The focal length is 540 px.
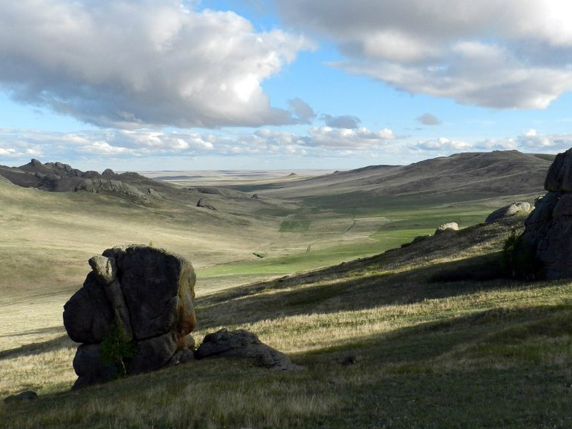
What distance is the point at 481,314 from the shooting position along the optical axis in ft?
118

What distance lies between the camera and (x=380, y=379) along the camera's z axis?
2090 centimetres

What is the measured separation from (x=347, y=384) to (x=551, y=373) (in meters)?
7.48

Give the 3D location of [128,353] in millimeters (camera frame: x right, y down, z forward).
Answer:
(-8726, 7755, 31213)

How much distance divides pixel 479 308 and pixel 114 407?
97.4ft

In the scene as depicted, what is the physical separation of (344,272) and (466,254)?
17489mm

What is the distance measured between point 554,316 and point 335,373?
50.8ft

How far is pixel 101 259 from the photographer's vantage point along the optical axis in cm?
3297

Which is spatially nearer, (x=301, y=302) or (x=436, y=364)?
(x=436, y=364)

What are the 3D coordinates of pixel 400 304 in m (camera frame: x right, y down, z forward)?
(10.12, 7.90, 47.21)

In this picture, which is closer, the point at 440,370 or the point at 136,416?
the point at 136,416

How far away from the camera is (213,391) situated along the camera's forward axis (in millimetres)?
19620

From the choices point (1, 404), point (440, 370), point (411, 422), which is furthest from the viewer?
point (1, 404)

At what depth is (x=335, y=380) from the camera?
21282 mm

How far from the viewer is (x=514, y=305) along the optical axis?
37.7 metres

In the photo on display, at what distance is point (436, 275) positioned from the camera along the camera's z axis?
179 feet

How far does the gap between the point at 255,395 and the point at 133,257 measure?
56.5 ft

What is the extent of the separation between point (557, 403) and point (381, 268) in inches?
2087

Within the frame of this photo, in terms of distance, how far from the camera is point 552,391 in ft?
55.3

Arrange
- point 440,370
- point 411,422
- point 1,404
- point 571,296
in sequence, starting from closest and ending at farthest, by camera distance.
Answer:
point 411,422 → point 440,370 → point 1,404 → point 571,296

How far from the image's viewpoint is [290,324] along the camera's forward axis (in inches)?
1772

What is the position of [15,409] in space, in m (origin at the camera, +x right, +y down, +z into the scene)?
(-11.27, 8.13, 23.87)

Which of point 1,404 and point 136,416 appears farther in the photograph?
point 1,404
